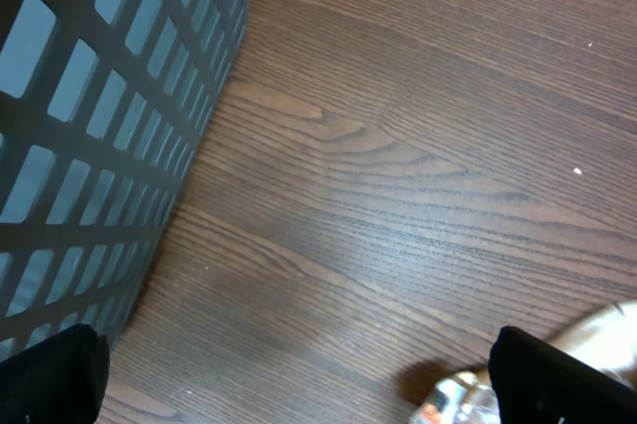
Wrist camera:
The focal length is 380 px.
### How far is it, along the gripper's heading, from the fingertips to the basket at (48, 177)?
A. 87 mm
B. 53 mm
B. 53 mm

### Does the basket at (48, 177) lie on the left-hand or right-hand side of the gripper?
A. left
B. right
A. left

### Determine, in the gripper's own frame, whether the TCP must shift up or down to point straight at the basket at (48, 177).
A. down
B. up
B. up

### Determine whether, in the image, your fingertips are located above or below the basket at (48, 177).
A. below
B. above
A. below

